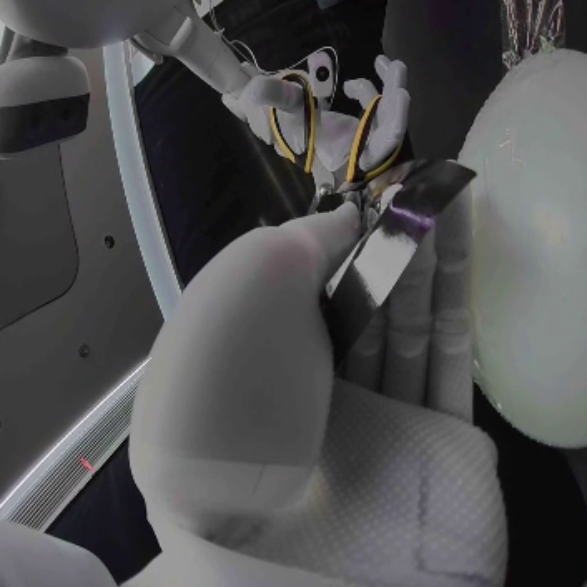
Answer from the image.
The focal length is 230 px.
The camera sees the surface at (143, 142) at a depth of 1.41 metres.
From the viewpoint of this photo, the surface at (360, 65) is 0.88 metres away.
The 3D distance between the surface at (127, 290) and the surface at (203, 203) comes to 0.75 metres.
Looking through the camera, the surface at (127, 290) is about 1.36 metres away.
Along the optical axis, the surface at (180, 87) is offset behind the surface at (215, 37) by 0.87 metres.
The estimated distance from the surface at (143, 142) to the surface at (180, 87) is 0.50 metres.
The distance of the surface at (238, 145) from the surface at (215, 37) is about 1.01 metres.
